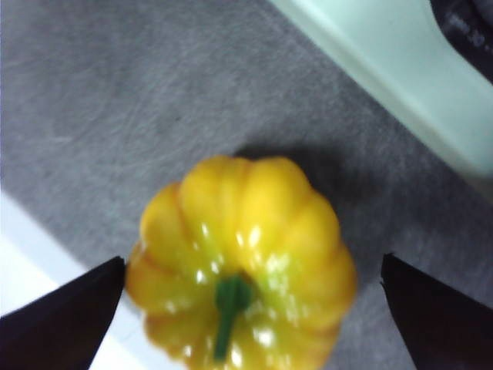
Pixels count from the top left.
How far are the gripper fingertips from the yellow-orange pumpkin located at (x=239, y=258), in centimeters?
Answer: 1.5
